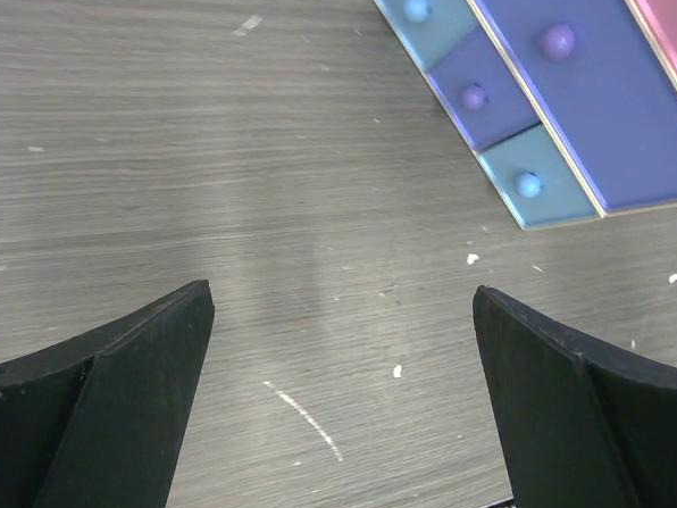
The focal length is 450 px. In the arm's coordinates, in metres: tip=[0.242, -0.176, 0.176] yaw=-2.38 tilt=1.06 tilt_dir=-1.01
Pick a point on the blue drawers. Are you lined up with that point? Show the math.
Blue drawers: pixel (576, 94)
Going straight down, the gripper lands at: (263, 300)
Offset right in the image ≈ 0.153 m
Offset up in the image ≈ 0.115 m
Image right, in the arm's axes = (cos(yaw), sin(yaw)) = (cos(-2.38), sin(-2.38)) = (-0.724, -0.690)
Image up, in the arm's axes = (-sin(yaw), cos(yaw)) = (0.690, -0.724)
Move = offset right × image right + offset up × image up = 0.153 × (-0.724, -0.690) + 0.115 × (0.690, -0.724) = (-0.031, -0.189) m
Target = tip + move = (0.242, -0.176) + (-0.031, -0.189) = (0.211, -0.365) m
Distance to move = √((-0.031)² + (-0.189)²) = 0.192 m
Lined up (within 0.02 m)? 0.192 ≥ 0.02, so no
